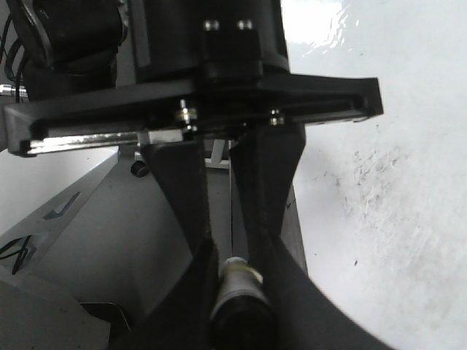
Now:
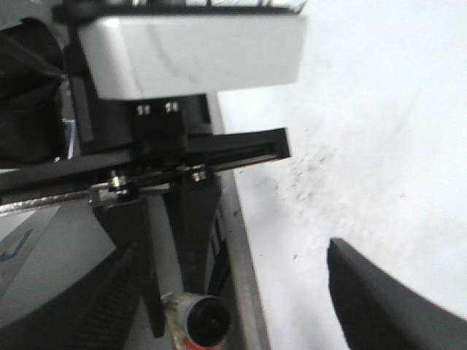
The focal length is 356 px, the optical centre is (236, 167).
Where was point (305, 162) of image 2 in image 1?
[374, 161]
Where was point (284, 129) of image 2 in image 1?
moved
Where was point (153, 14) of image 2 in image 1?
moved
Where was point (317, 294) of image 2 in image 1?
[378, 307]
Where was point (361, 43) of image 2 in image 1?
[453, 32]
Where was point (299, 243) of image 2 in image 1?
[361, 249]
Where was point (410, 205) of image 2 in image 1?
out of view
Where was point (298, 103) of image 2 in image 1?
hidden
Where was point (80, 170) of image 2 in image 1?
moved
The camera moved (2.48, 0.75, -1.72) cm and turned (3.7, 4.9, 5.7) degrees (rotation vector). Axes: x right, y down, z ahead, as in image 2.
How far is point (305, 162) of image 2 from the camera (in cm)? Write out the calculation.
In image 1: (374, 161)
Lens distortion: small
Corrected for the turn = (374, 161) rotated by (-3.7, -4.9, -5.7) degrees = (340, 172)
Disparity in x = 340 − 305 = 35 px
Pixels from centre = 340 − 236 = 104 px
Depth = (focal length × move right − pixels from centre × move ahead) / disparity = (356 × 2.48 − 104 × (-1.72)) / 35 = (882.88 − (-178.88)) / 35 = 1061.76 / 35 = 30.3 cm
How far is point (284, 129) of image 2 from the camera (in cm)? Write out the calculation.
In image 1: it moved, so can't triangulate
Estimated depth ≈ 21.0 cm
